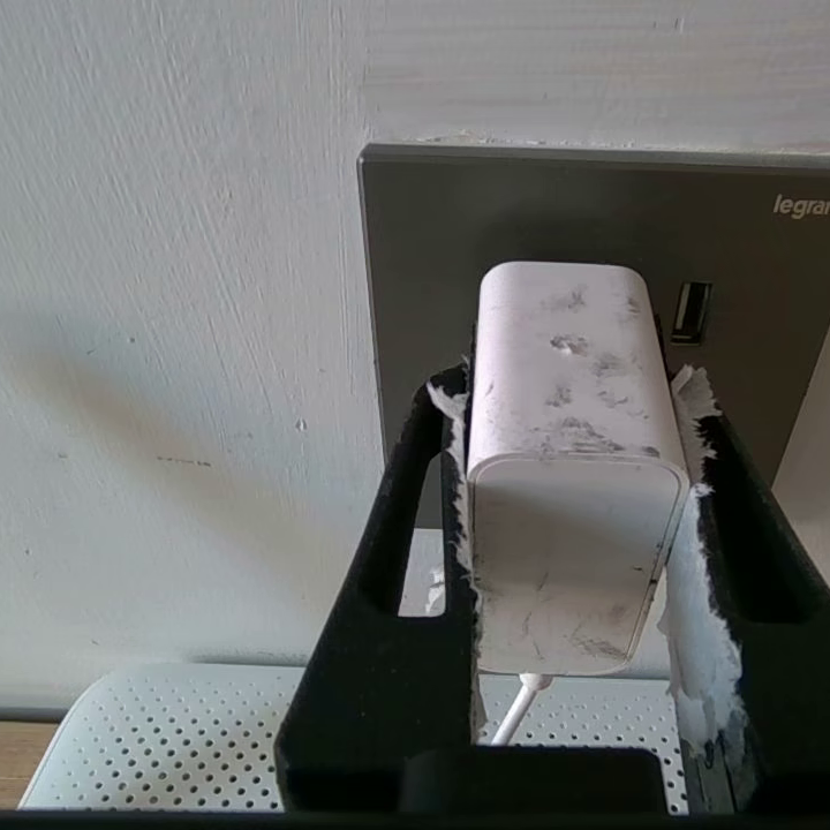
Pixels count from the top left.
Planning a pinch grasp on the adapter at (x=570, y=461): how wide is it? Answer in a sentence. That'd be about 3 cm.
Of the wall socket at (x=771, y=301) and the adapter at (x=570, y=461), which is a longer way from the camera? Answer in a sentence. The wall socket, it's more distant.
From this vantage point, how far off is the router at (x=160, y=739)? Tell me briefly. Around 21 cm.
